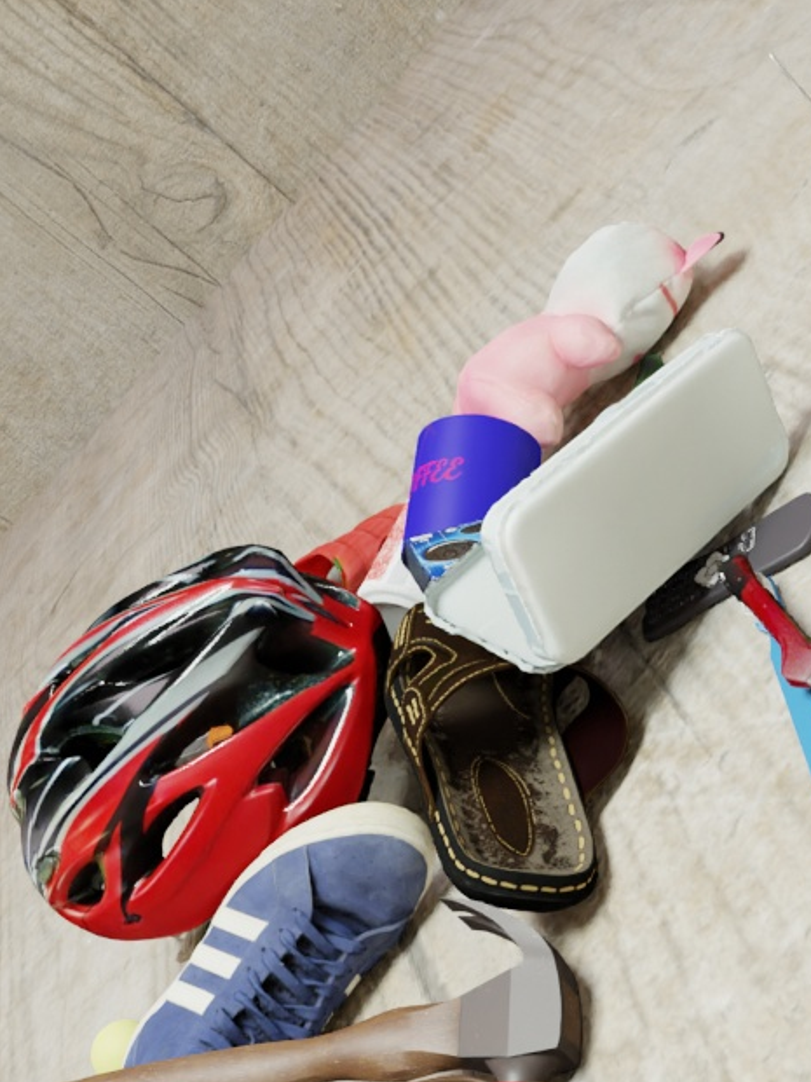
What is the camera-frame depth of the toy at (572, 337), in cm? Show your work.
Opposite edges: (711, 233), (523, 430)
True size across the line of sight ≈ 18.9 cm
Size in pixels = √((711 - 523)² + (430 - 233)²) = 272 px
Focal length ≈ 1600 px
Depth = focal length × true size / size in pixels = 1600 × 18.9 / 272 = 111.2 cm
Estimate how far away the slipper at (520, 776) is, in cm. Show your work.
Opposite edges: (415, 606), (585, 899)
True size across the line of sight ≈ 17.6 cm
Size in pixels = √((585 - 415)² + (899 - 606)²) = 339 px
Depth = focal length × true size / size in pixels = 1600 × 17.6 / 339 = 83.1 cm
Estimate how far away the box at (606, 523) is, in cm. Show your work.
Opposite edges: (437, 626), (751, 339)
True size across the line of sight ≈ 22.7 cm
Size in pixels = √((751 - 437)² + (626 - 339)²) = 425 px
Depth = focal length × true size / size in pixels = 1600 × 22.7 / 425 = 85.5 cm
